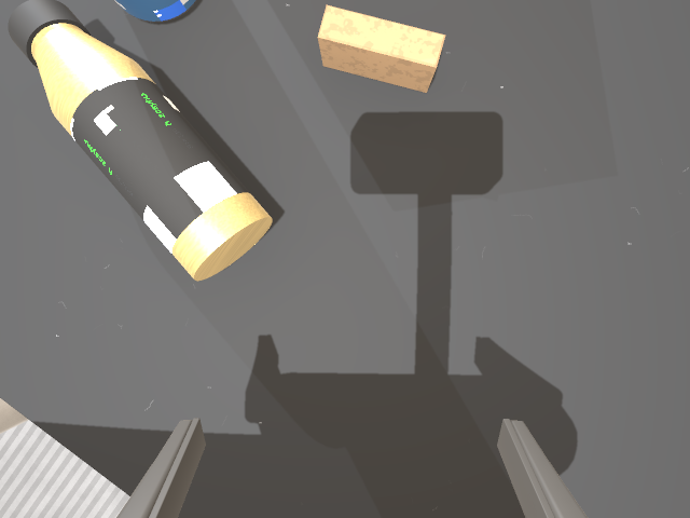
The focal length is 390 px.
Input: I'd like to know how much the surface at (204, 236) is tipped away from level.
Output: 3°.
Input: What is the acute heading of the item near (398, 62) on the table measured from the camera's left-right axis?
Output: 16°.
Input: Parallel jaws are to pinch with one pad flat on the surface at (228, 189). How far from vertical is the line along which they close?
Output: 54°.
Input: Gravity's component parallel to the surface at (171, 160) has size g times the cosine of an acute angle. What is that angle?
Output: 66°.
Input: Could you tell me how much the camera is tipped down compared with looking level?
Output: 88°.
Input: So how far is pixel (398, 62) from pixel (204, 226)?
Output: 0.114m.
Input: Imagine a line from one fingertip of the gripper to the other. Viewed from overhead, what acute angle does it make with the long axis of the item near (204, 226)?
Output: 49°.
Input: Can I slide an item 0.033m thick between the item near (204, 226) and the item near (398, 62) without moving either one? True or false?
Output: True.
